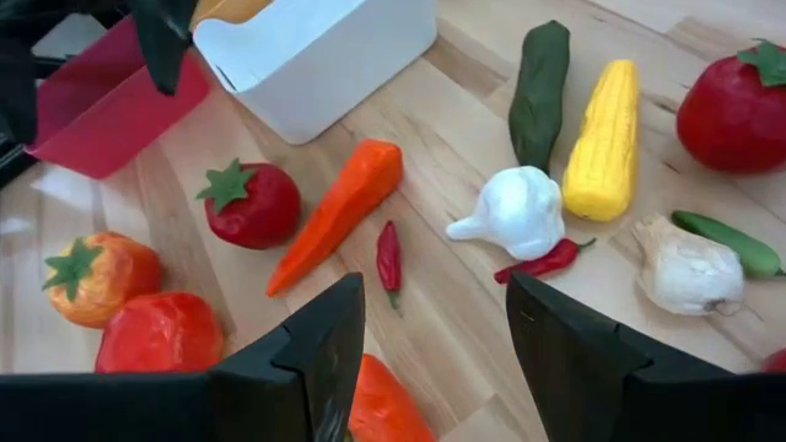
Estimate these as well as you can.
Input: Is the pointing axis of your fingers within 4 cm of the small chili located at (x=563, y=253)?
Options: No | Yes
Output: No
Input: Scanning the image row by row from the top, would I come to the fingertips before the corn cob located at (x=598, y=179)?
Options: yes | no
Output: no
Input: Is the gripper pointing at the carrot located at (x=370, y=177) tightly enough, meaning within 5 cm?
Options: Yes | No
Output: Yes
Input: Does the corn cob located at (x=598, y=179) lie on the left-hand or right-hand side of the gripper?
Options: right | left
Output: right
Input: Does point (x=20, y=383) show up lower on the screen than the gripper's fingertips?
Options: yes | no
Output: yes
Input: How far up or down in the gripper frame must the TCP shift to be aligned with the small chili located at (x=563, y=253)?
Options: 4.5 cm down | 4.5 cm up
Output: 4.5 cm down
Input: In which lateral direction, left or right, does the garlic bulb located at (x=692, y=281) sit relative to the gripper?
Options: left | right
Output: right
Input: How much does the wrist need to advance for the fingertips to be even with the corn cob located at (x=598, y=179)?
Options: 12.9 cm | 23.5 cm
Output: 12.9 cm
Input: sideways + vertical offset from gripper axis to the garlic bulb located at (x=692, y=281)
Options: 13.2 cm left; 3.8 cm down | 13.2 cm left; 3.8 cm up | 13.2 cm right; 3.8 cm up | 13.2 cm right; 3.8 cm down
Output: 13.2 cm right; 3.8 cm down
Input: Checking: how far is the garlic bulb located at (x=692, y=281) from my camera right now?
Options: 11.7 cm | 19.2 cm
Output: 19.2 cm
